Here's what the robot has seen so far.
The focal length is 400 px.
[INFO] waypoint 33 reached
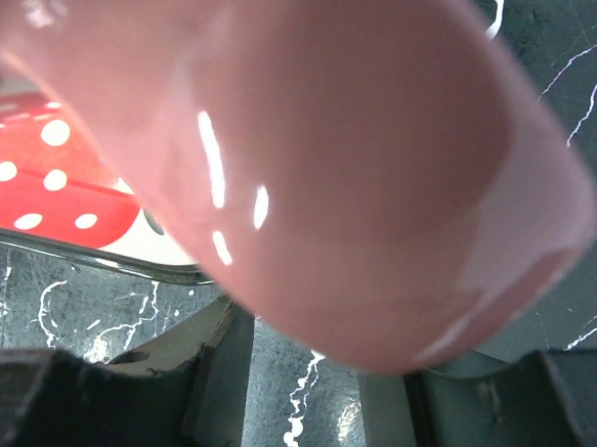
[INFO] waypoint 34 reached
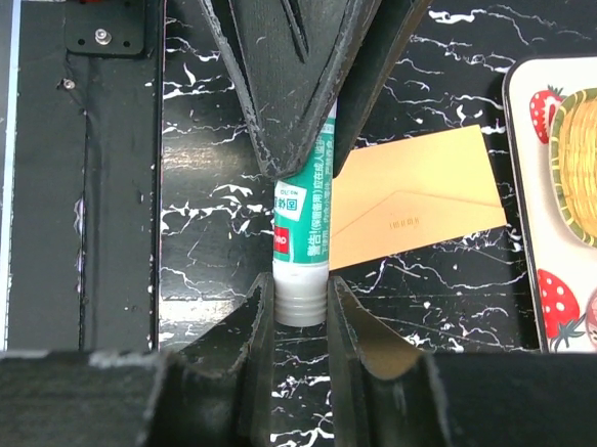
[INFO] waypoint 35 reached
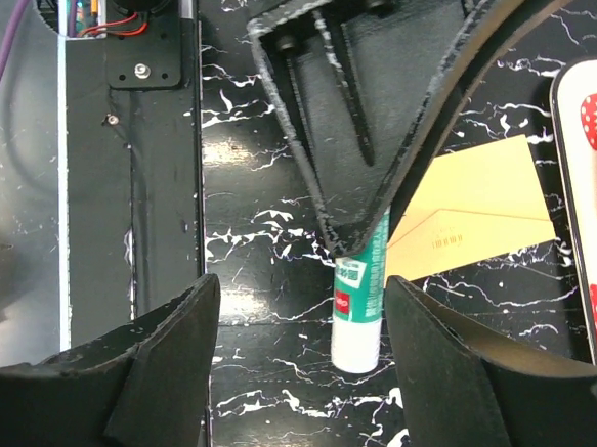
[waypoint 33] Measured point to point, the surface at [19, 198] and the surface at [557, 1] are 17.9cm apart.
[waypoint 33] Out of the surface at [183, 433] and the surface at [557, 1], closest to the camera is the surface at [183, 433].
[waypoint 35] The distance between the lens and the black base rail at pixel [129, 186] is 38.3cm.
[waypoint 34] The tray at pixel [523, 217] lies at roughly 40.0cm from the camera.
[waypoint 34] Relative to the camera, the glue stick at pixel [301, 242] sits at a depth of 13.0cm.
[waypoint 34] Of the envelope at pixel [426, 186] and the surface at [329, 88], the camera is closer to the surface at [329, 88].
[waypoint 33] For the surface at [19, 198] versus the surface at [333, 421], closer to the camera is the surface at [19, 198].
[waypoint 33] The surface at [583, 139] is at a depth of 12.9cm.
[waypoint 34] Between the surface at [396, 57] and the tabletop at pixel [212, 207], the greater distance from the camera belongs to the tabletop at pixel [212, 207].
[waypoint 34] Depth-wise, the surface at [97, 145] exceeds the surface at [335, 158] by 23.1cm.
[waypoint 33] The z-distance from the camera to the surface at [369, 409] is 10.3cm.
